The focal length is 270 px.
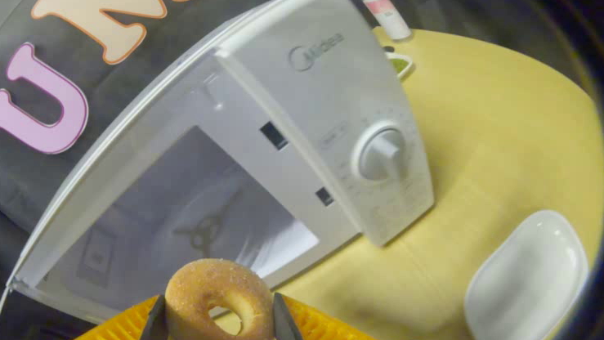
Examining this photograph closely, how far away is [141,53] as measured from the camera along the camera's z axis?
443mm

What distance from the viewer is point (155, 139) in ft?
0.466

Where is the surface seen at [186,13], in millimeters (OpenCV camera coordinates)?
(-212, -402, 439)

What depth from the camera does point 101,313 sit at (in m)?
0.204

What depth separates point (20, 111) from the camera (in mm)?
329

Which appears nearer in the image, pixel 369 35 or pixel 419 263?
pixel 369 35

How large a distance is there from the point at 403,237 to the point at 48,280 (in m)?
0.409

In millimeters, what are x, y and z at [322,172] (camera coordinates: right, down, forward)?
(15, 2, 191)

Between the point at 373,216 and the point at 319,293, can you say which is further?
the point at 319,293

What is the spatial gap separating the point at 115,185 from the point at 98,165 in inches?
0.83

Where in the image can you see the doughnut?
(219, 310)

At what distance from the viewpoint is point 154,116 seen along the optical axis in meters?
0.134

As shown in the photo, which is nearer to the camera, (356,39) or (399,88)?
(356,39)

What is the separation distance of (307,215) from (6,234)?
90.3 cm

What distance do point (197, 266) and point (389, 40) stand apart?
0.696 meters

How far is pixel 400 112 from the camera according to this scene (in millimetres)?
170

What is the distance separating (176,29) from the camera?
0.449m

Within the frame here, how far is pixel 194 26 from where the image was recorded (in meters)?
0.465
